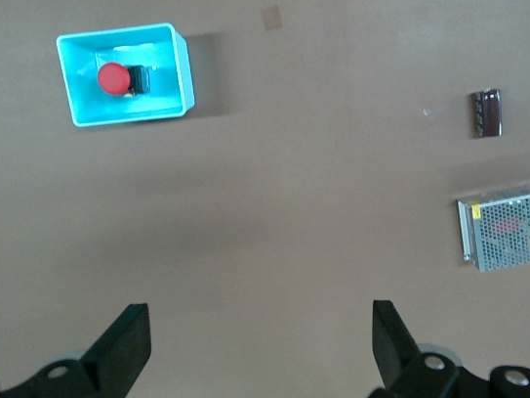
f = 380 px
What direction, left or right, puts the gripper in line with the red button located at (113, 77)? From what I can see, left.
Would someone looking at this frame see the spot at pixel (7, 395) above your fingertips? No.
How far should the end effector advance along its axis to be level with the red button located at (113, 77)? Roughly 29.5 cm ahead of the tips.
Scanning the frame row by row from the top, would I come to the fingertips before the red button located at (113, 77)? No.
